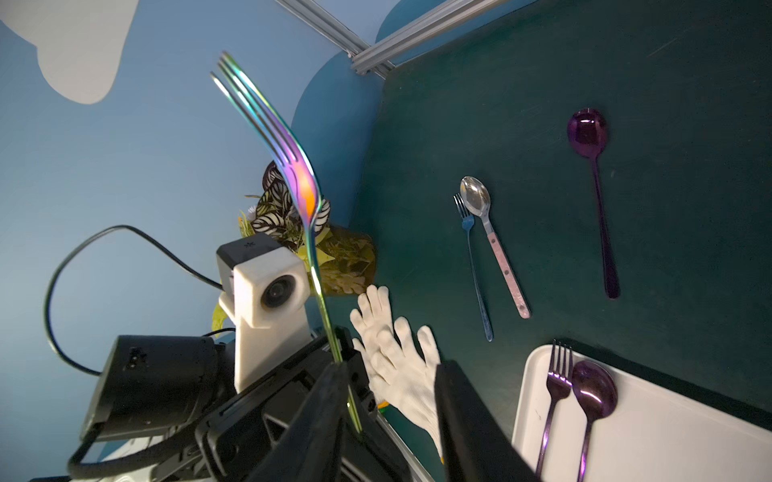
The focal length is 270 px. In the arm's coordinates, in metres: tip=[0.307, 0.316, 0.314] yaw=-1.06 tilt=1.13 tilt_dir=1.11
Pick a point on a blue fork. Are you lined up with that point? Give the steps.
Blue fork: pixel (473, 267)
Going straight down, the gripper lands at: (620, 362)
Offset right in the image ≈ -0.150 m
Offset up in the image ≈ 0.121 m
Image right, in the arm's axes = (cos(yaw), sin(yaw)) = (cos(-1.06), sin(-1.06)) = (0.489, -0.872)
Image up, in the arm's axes = (-sin(yaw), cos(yaw)) = (0.872, 0.489)
Move = offset right * image right + offset up * image up = -0.150 * (0.489, -0.872) + 0.121 * (0.872, 0.489) = (0.032, 0.190) m
Goal = tip + move = (0.307, 0.316) + (0.032, 0.190) = (0.339, 0.506) m
Length of the move = sqrt(0.032^2 + 0.190^2) = 0.193 m
Lined up (within 0.02 m)? 0.193 >= 0.02, so no
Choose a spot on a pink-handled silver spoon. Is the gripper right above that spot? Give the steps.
Pink-handled silver spoon: pixel (497, 250)
Going straight down, the gripper lands at: (620, 362)
Offset right in the image ≈ -0.104 m
Offset up in the image ≈ 0.134 m
Image right, in the arm's axes = (cos(yaw), sin(yaw)) = (cos(-1.06), sin(-1.06)) = (0.489, -0.872)
Image up, in the arm's axes = (-sin(yaw), cos(yaw)) = (0.872, 0.489)
Move = offset right * image right + offset up * image up = -0.104 * (0.489, -0.872) + 0.134 * (0.872, 0.489) = (0.066, 0.156) m
Goal = tip + move = (0.307, 0.316) + (0.066, 0.156) = (0.373, 0.472) m
Length of the move = sqrt(0.066^2 + 0.156^2) = 0.169 m
Lined up (within 0.02 m)? 0.169 >= 0.02, so no
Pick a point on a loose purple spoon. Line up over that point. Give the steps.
Loose purple spoon: pixel (601, 225)
Going straight down, the gripper lands at: (620, 362)
Offset right in the image ≈ 0.018 m, ignoring height (the point only appears left of the landing spot because of the viewpoint)
Offset up in the image ≈ 0.134 m
Image right, in the arm's axes = (cos(yaw), sin(yaw)) = (cos(-1.06), sin(-1.06)) = (0.489, -0.872)
Image up, in the arm's axes = (-sin(yaw), cos(yaw)) = (0.872, 0.489)
Move = offset right * image right + offset up * image up = 0.018 * (0.489, -0.872) + 0.134 * (0.872, 0.489) = (0.126, 0.050) m
Goal = tip + move = (0.307, 0.316) + (0.126, 0.050) = (0.433, 0.366) m
Length of the move = sqrt(0.126^2 + 0.050^2) = 0.136 m
Lined up before the move (within 0.02 m)? 0.136 >= 0.02, so no
